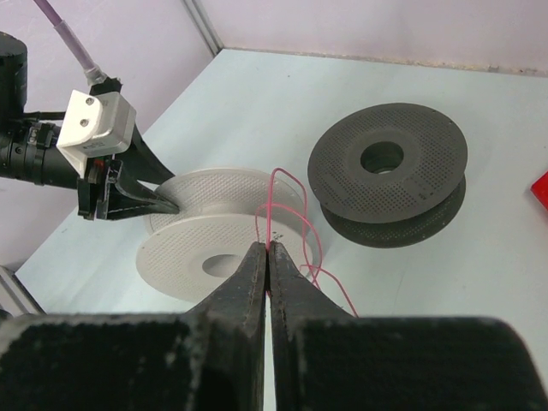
**Question:** Depth reading at pixel <398, 284> (inches)? Tell me briefly.
**Answer:** The camera is 17.5 inches from pixel <398, 284>.

**Question:** How far away does pixel <56, 68> sit from the point where this was shot (inches)? Tell me briefly.
**Answer:** Roughly 28.8 inches from the viewpoint.

**Question:** Depth check: is pixel <226, 121> in front of pixel <507, 290> from the camera's point of view? (Y/N)
**Answer:** N

**Question:** Quick one: depth of pixel <420, 226> (inches)? Tell me briefly.
**Answer:** I'd estimate 17.7 inches.

**Question:** Work out how far pixel <408, 156> is from the camera's viewpoint. (in inches) Tell me briefly.
**Answer:** About 18.2 inches from the camera.

**Question:** Range to pixel <205, 102> (inches)? Tell me briefly.
**Answer:** 32.7 inches, roughly.

